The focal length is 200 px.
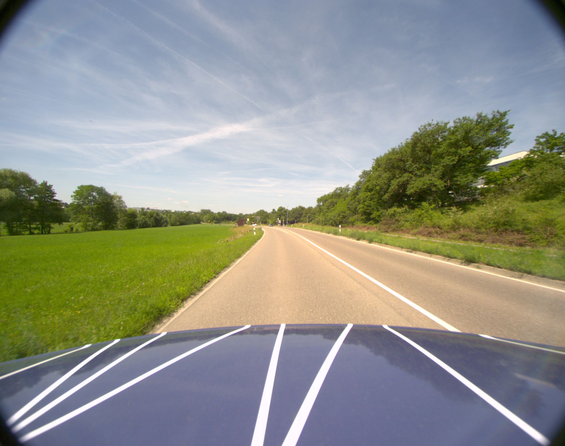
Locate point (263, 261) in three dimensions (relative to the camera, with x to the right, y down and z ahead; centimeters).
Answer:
(-90, 162, 879)

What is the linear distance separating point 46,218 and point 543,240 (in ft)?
339

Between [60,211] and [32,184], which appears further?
[60,211]

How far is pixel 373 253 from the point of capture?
10187mm

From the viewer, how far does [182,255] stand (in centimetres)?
1223

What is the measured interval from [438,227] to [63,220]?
4032 inches

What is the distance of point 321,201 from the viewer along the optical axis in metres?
70.4

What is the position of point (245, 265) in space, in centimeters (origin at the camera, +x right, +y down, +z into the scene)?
(-158, 165, 820)

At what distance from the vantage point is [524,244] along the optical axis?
9.15 metres

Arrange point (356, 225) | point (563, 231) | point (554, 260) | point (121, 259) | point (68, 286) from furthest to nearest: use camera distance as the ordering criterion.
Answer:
point (356, 225), point (121, 259), point (563, 231), point (554, 260), point (68, 286)

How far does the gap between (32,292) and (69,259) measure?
8.72 metres

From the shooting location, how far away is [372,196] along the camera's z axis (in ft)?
97.5

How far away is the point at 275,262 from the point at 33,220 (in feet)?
295

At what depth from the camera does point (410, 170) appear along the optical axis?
22.8 meters

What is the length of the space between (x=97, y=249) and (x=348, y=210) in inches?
1511

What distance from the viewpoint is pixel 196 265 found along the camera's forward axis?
309 inches

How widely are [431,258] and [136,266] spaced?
1257cm

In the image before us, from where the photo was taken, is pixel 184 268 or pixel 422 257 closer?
pixel 184 268

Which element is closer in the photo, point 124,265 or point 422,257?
point 422,257

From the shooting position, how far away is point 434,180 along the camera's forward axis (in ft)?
62.0

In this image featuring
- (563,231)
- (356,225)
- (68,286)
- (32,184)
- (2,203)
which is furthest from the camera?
(32,184)

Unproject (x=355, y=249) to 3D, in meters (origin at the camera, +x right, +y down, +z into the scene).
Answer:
(4.28, 1.44, 11.86)

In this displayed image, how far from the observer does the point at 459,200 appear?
21565 mm
